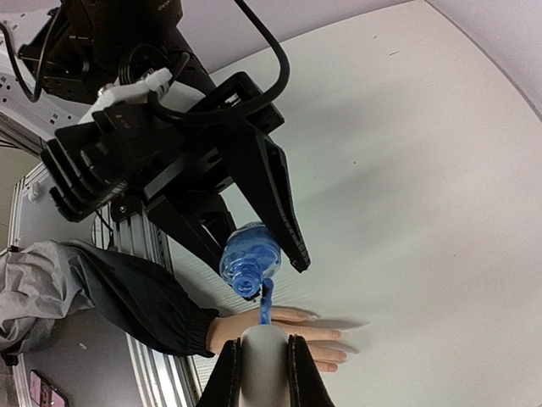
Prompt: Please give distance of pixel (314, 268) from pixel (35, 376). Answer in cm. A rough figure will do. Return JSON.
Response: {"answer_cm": 67}

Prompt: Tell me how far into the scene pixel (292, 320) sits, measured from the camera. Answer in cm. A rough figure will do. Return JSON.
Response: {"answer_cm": 36}

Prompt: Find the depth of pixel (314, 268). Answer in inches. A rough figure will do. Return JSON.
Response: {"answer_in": 15}

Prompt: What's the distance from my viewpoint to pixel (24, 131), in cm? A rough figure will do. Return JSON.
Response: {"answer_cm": 53}

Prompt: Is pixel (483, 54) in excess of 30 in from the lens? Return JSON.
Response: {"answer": false}

